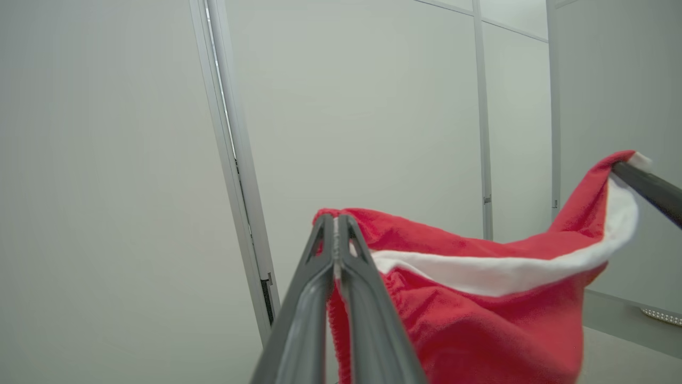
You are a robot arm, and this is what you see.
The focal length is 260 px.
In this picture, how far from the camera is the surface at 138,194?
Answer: ~49.7 cm.
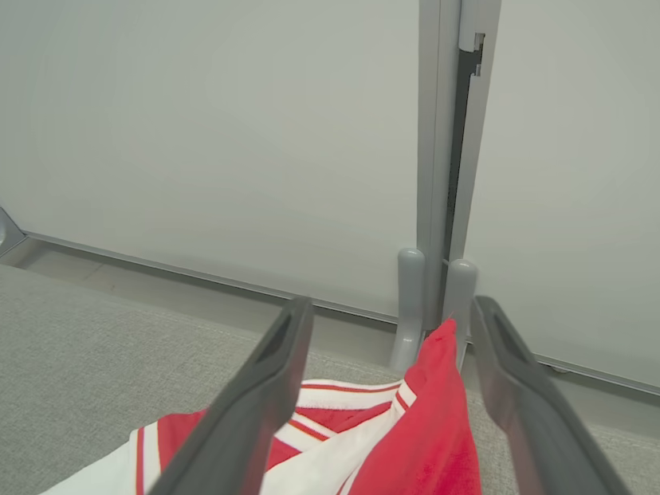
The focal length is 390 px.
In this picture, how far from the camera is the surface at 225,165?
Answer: ~59.1 cm.
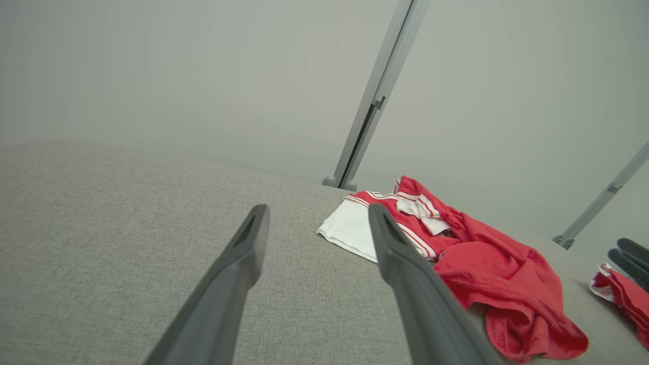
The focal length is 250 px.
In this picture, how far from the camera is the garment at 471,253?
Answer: ~28.8 cm.
